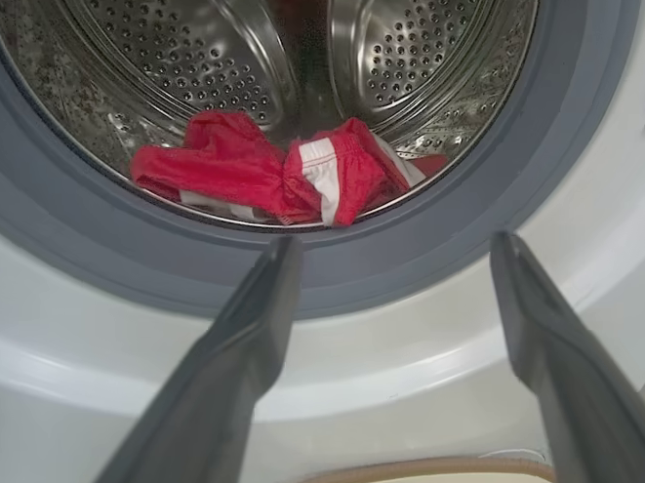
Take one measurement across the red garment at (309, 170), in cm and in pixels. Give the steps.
Actual span ≈ 20.8 cm
Edges: (134, 158), (425, 178)
Span in pixels = √((425 - 134)² + (178 - 158)²) = 292 px
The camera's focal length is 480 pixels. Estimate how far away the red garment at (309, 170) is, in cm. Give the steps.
Depth = focal length × actual span / span in pixels = 480 × 20.8 / 292 = 34.2 cm
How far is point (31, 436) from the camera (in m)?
0.307
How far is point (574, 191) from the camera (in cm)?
29.1
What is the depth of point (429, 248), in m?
0.302
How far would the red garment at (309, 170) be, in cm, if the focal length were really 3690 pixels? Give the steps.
Depth = focal length × actual span / span in pixels = 3690 × 20.8 / 292 = 262.8 cm
